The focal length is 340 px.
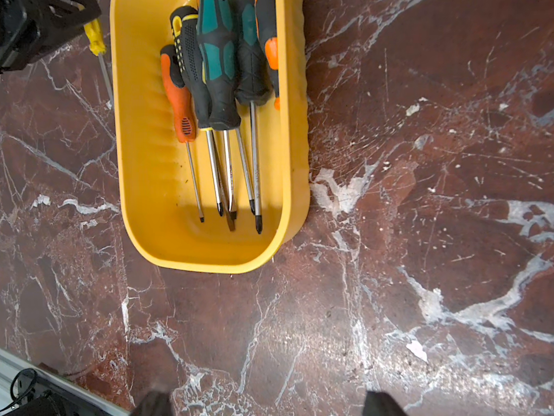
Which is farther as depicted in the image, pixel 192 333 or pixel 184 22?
pixel 192 333

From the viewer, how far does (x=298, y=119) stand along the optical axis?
0.798 ft

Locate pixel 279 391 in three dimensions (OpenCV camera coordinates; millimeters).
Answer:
(2, 154, 307)

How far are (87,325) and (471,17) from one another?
0.500 m

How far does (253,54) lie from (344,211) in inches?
5.36

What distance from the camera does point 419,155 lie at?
24.4cm

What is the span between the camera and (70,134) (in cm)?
43.0

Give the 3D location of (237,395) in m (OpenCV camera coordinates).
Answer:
(-0.039, 0.169, 0.329)

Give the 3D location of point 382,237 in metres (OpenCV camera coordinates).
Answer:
(0.078, 0.020, 0.258)

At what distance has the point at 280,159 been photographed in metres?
0.290

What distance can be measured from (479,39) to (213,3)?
0.182m

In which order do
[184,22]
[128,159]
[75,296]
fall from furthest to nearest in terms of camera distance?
[75,296] > [128,159] > [184,22]

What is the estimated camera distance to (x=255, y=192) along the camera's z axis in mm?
298

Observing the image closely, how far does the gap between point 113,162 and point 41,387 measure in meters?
0.342

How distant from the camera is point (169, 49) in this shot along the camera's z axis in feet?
1.007

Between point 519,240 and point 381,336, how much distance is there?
0.111 meters

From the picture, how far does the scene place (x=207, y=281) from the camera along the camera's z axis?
338mm

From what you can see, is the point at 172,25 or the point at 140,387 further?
the point at 140,387

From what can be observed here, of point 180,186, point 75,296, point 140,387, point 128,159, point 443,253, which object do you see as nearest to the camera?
point 443,253

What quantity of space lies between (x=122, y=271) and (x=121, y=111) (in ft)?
0.626

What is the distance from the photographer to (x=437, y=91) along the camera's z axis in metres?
0.236

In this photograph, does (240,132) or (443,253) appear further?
(240,132)

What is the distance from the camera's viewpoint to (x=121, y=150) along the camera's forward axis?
0.946 feet
